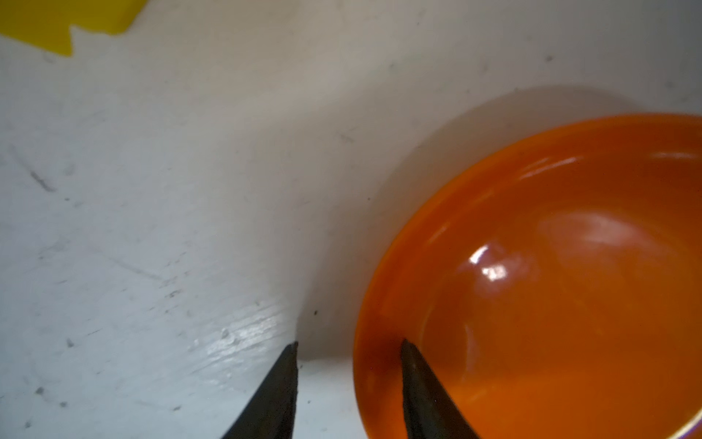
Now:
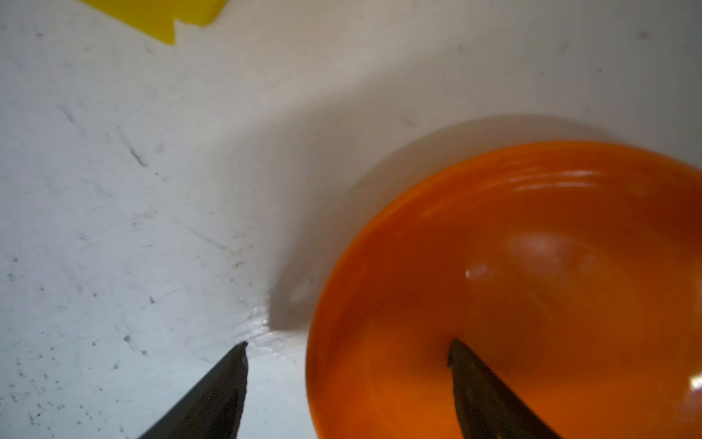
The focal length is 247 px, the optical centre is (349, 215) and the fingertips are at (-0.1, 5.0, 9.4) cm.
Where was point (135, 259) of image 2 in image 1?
[44, 298]
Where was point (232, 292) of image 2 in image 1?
[169, 325]
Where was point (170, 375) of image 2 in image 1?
[98, 426]
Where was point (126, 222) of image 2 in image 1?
[30, 256]
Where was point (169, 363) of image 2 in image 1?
[96, 412]
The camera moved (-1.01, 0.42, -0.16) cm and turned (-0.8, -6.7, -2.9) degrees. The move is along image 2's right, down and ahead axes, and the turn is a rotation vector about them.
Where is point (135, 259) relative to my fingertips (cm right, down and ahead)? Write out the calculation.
Match in image 1: (44, 298)
Lens distortion: small
Corrected for the turn = (44, 298) rotated by (0.8, 6.7, 2.9) degrees = (106, 271)
Disparity in x = 106 - 135 = -29 px
Pixels from centre = 106 - 349 = -243 px
Depth = (focal length * move right - pixels from centre * move ahead) / disparity = (247 * (-1.01) - (-243) * (-0.16)) / (-29) = (-249.47 - 38.88) / (-29) = -288.35 / (-29) = 9.9 cm
Right of the camera = (x - centre x) * depth / focal length = (135 - 349) * 9.9 / 247 = -8.6 cm
Down from the camera = (y - centre y) * depth / focal length = (259 - 215) * 9.9 / 247 = 1.8 cm
Offset = (right, down, depth) - fingertips = (-8.6, 1.8, 9.9) - (-0.1, 5.0, 9.4) = (-8.5, -3.2, 0.5) cm
Between the fingers? no
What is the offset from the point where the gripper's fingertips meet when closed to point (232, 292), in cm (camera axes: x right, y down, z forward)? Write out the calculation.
Match in image 1: (169, 325)
Lens distortion: small
Corrected for the turn = (169, 325) rotated by (0.8, 6.7, 2.9) degrees = (206, 305)
Disparity in x = 206 - 232 = -26 px
Pixels from centre = 206 - 349 = -143 px
Depth = (focal length * move right - pixels from centre * move ahead) / disparity = (247 * (-1.01) - (-143) * (-0.16)) / (-26) = (-249.47 - 22.88) / (-26) = -272.35 / (-26) = 10.5 cm
Right of the camera ~ -5.0 cm
Down from the camera ~ 3.1 cm
Offset = (right, down, depth) - fingertips = (-5.0, 3.1, 10.5) - (-0.1, 5.0, 9.4) = (-4.9, -1.9, 1.1) cm
Between the fingers? no
